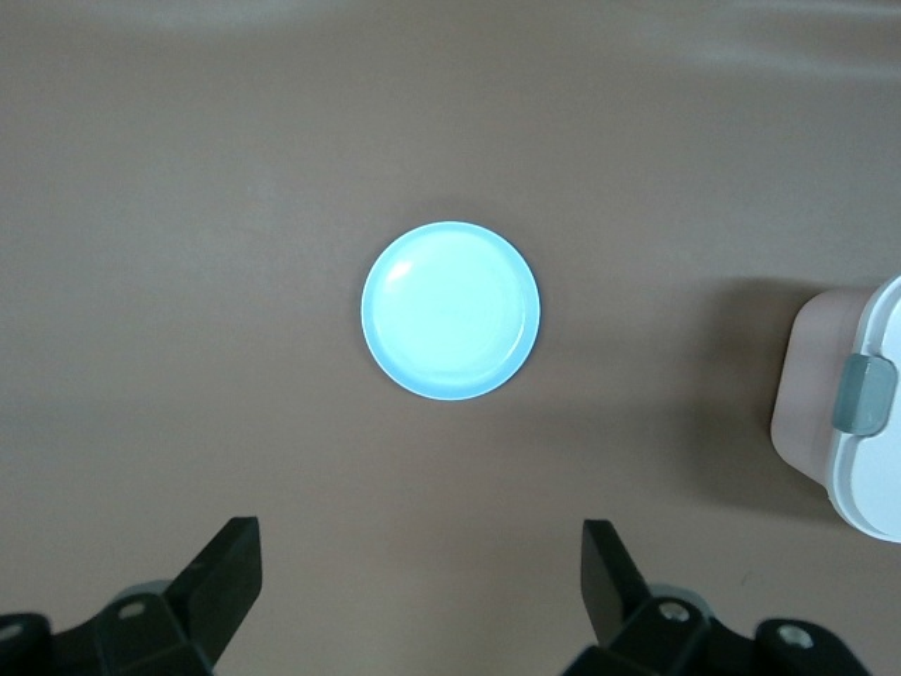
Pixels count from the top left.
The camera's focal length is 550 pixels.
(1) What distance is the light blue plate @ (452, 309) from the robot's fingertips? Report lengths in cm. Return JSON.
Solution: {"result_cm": 42.9}
